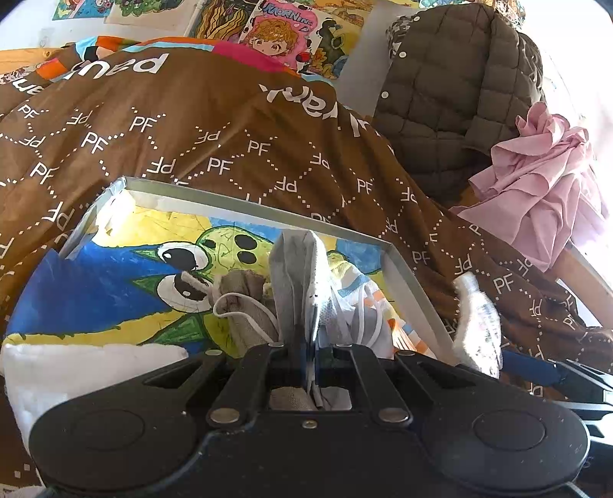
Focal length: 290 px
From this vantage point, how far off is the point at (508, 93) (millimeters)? approximately 450 millimeters
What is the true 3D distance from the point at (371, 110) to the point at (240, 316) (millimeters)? approximately 1010 millimeters
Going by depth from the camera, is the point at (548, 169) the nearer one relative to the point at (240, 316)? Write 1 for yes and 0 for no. 0
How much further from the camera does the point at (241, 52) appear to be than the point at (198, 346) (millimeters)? approximately 252 millimeters
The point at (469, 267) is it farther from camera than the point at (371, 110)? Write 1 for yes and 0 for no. 0
